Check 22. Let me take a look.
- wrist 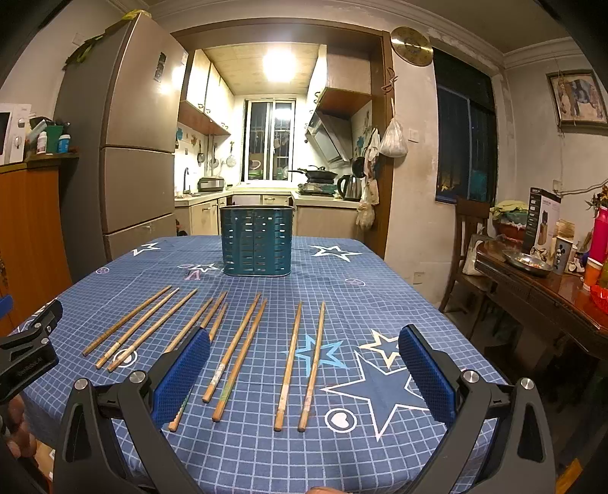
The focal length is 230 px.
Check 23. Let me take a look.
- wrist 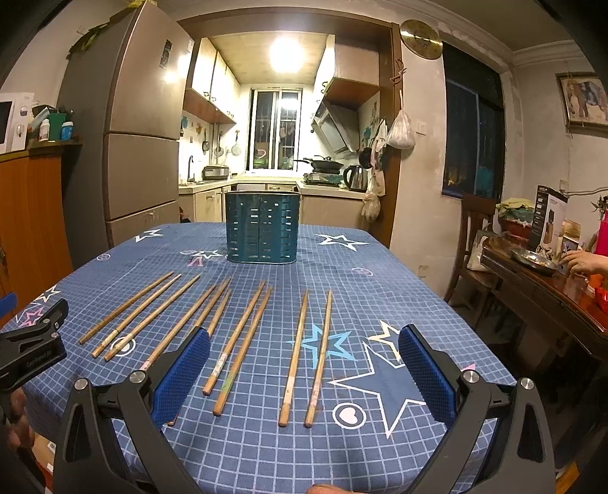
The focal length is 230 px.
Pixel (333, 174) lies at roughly 6.8ft from the camera.
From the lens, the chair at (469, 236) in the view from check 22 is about 4.7ft away.
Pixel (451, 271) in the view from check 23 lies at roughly 5.1ft from the camera.
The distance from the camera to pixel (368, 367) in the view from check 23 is 0.7ft.
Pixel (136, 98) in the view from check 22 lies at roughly 2.1ft from the camera.
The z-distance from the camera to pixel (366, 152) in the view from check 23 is 4.5ft.
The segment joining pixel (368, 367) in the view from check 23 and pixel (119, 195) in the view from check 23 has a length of 3.3ft.
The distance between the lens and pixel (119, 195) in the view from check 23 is 2.3ft.
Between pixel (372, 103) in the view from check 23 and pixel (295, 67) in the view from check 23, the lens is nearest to pixel (372, 103) in the view from check 23.
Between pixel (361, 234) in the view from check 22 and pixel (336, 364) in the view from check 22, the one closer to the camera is pixel (336, 364) in the view from check 22.
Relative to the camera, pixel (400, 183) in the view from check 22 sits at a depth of 4.4ft.
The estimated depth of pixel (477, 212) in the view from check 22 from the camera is 4.7ft.
